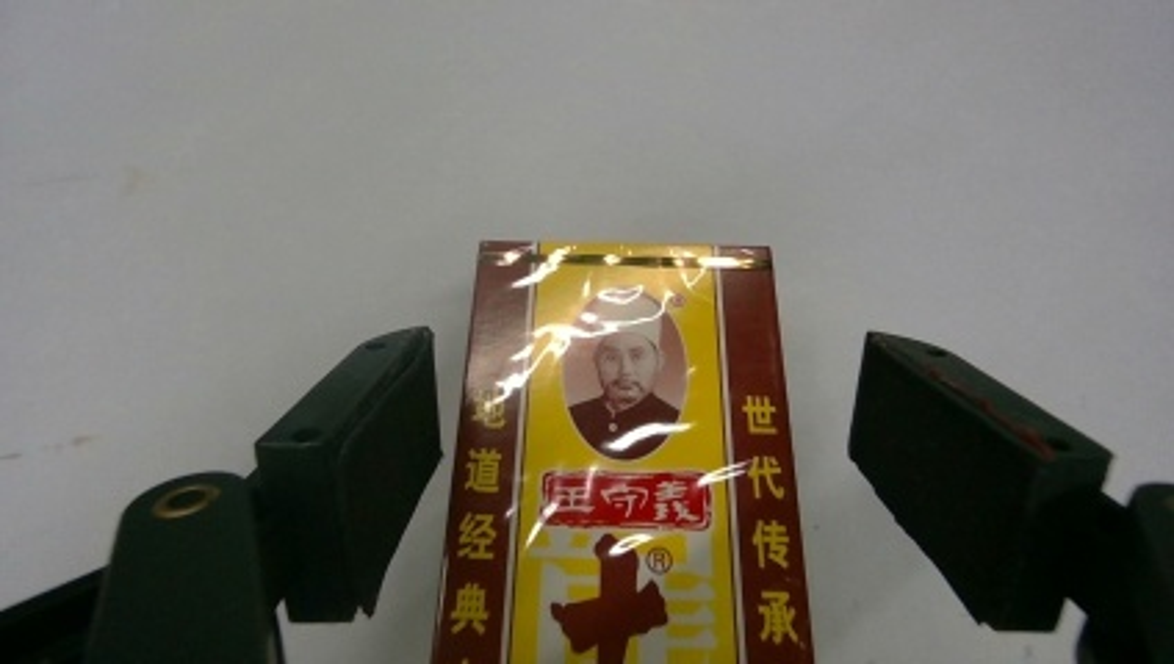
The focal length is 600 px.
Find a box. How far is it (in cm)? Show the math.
Position in the image: (624, 540)
Endpoints: (455, 452), (790, 452)
Span in the image = 790 − 455 = 335 px
True span ≈ 5.8 cm
Depth = focal length × true span ÷ span in the image = 600 × 5.8 ÷ 335 = 10.4 cm
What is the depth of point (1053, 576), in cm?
6.5
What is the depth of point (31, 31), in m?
0.181
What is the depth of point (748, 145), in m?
0.161
